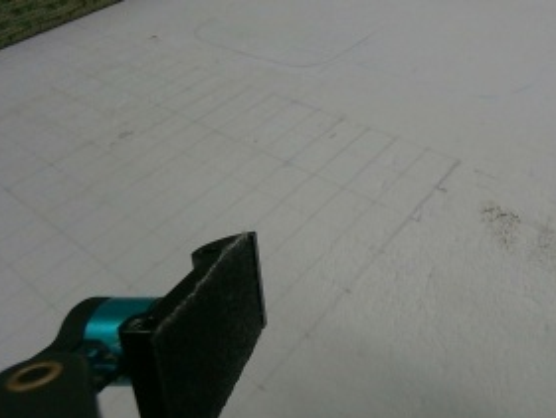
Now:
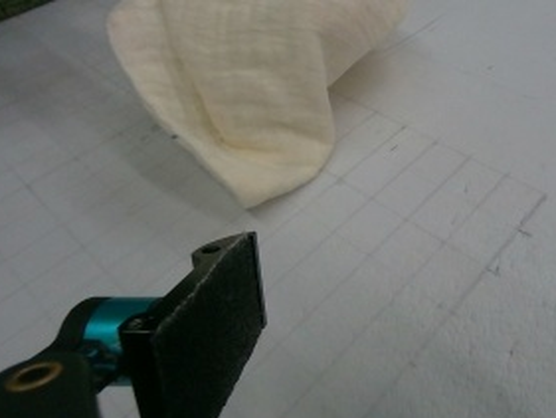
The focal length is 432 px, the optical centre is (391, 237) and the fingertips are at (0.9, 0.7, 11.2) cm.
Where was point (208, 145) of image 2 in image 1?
[172, 145]
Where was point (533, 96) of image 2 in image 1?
[450, 87]
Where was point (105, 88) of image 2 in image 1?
[75, 107]
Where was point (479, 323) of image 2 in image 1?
[403, 257]
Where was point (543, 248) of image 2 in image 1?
[456, 199]
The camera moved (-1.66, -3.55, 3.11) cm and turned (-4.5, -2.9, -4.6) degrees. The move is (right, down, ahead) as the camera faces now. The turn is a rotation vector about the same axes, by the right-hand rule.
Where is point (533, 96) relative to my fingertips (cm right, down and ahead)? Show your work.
Match in image 1: (450, 87)
Lens distortion: small
Corrected for the turn = (450, 87) rotated by (4.5, 2.9, 4.6) degrees = (488, 53)
Shift in x = 488 - 533 = -45 px
Pixels from centre = 488 - 391 = 97 px
Depth = (focal length * move right - pixels from centre * move ahead) / shift = (432 * (-1.66) - 97 * 3.11) / (-45) = (-717.12 - 301.67) / (-45) = -1018.79 / (-45) = 22.6 cm
Right of the camera = (x - centre x) * depth / focal length = (533 - 391) * 22.6 / 432 = 7.4 cm
Down from the camera = (y - centre y) * depth / focal length = (96 - 237) * 22.6 / 432 = -7.4 cm
From the fingertips = (right, down, depth) - fingertips = (7.4, -7.4, 22.6) - (0.9, 0.7, 11.2) = (6.5, -8.1, 11.4) cm
Would the fingertips close on that exact spot? no
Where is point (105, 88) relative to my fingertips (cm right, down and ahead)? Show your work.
Match in image 1: (75, 107)
Lens distortion: small
Corrected for the turn = (75, 107) rotated by (4.5, 2.9, 4.6) degrees = (111, 50)
Shift in y = 50 - 88 = -38 px
Pixels from centre = 50 - 237 = -187 px
Depth = (focal length * move down - pixels from centre * move ahead) / shift = (432 * (-3.55) - (-187) * 3.11) / (-38) = (-1533.6 - (-581.57)) / (-38) = -952.03 / (-38) = 25.1 cm
Right of the camera ≈ -16.8 cm
Down from the camera ≈ -8.8 cm
From the fingertips = (right, down, depth) - fingertips = (-16.8, -8.8, 25.1) - (0.9, 0.7, 11.2) = (-17.7, -9.5, 13.9) cm
Would the fingertips close on that exact spot? no
